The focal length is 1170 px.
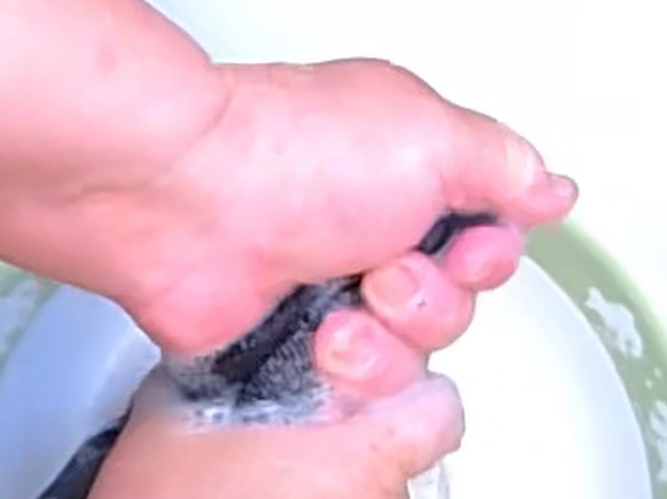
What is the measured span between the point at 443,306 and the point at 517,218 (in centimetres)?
3.2

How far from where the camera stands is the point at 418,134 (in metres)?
0.270

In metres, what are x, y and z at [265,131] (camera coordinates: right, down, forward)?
(-0.015, -0.026, 0.255)

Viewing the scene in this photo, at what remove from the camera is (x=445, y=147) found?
10.80 inches

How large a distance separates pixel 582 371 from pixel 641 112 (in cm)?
30.7

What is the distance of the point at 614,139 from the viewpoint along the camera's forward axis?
2.679 ft

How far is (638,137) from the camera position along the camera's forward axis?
0.812 meters

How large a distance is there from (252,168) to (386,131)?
3.4 cm

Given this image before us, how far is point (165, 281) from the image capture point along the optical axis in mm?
263

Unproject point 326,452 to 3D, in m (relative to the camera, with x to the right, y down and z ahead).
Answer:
(-0.002, 0.049, 0.279)

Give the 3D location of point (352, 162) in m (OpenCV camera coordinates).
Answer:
(0.004, -0.019, 0.259)

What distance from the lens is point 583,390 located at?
0.571m

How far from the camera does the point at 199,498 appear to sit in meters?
0.272

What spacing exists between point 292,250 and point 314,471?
0.054 meters

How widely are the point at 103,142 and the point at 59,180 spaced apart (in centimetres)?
1.3

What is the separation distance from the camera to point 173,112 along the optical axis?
24.5 centimetres

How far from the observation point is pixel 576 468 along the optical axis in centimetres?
57.0
